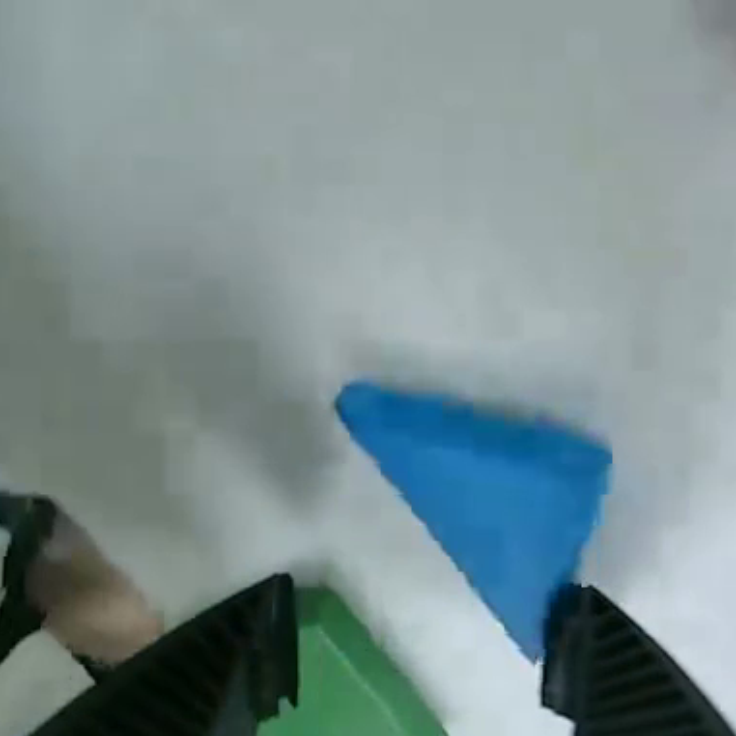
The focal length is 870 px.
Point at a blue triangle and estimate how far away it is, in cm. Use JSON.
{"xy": [505, 491], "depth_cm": 10.5}
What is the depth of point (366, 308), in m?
0.107
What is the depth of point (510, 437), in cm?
10.6
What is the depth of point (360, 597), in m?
0.133
